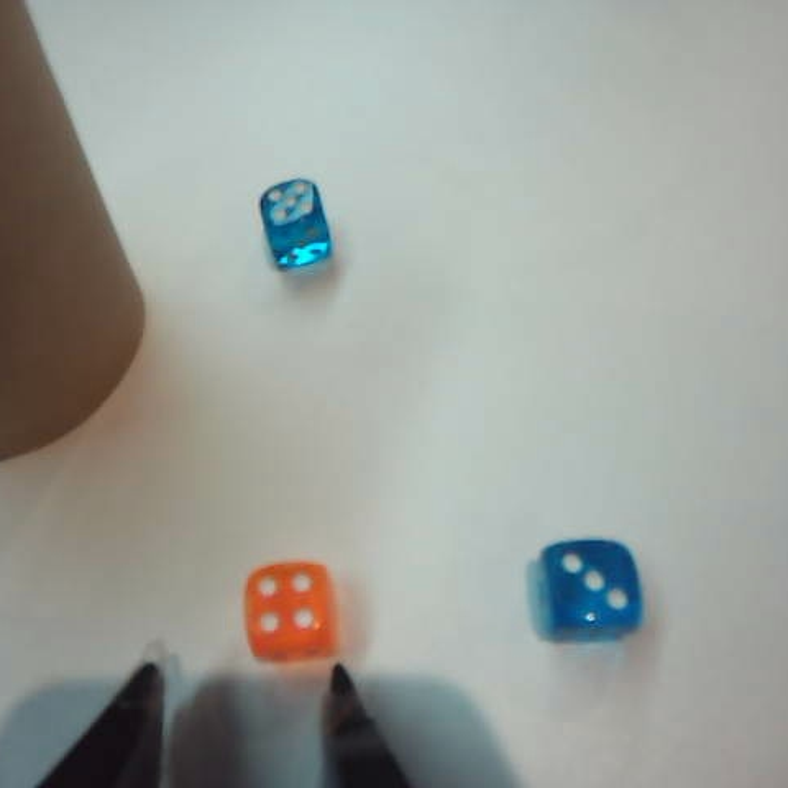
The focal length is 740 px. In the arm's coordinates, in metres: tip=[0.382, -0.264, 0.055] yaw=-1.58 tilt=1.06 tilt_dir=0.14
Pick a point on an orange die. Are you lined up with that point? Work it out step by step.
Orange die: at (293, 613)
Spot straight below the gripper: (275, 712)
Offset right in the image ≈ 0.005 m
Offset up in the image ≈ 0.011 m
Image right, in the arm's axes = (cos(yaw), sin(yaw)) = (cos(-1.58), sin(-1.58)) = (-0.009, -1.000)
Image up, in the arm's axes = (-sin(yaw), cos(yaw)) = (1.000, -0.009)
Move = offset right × image right + offset up × image up = 0.005 × (-0.009, -1.000) + 0.011 × (1.000, -0.009) = (0.011, -0.005) m
Goal = tip + move = (0.382, -0.264) + (0.011, -0.005) = (0.393, -0.269) m
Length of the move = √(0.011² + (-0.005)²) = 0.012 m
Lined up (within 0.02 m)? 0.012 < 0.02, so yes
